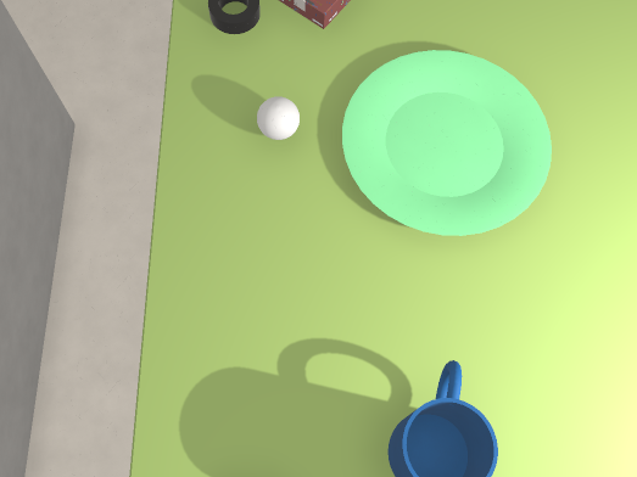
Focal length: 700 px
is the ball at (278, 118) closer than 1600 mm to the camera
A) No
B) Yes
B)
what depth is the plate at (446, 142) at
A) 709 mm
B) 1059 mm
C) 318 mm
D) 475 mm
A)
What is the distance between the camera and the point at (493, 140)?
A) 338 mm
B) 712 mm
B)
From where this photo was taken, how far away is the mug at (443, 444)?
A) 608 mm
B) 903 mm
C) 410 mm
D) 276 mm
A)
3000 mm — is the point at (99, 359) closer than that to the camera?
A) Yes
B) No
A)
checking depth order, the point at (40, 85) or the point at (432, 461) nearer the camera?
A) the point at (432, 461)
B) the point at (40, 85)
A)
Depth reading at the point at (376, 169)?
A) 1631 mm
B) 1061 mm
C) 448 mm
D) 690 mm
D)
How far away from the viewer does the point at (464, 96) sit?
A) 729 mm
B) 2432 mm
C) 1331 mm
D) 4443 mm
A)
